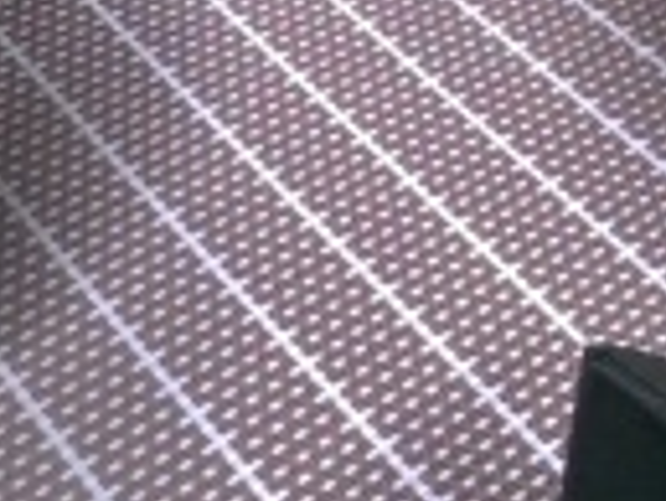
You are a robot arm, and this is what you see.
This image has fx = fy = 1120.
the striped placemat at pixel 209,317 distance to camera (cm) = 11.9
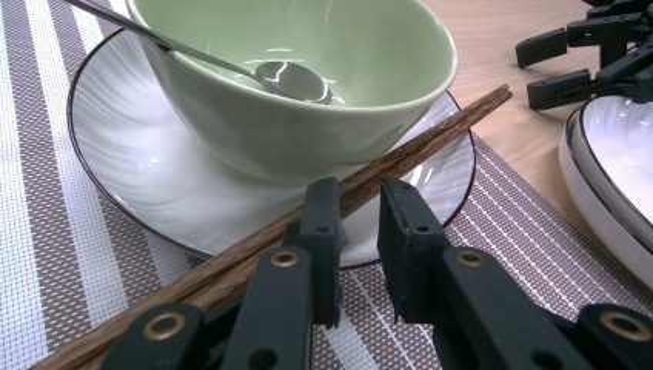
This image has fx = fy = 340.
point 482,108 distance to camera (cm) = 18.8
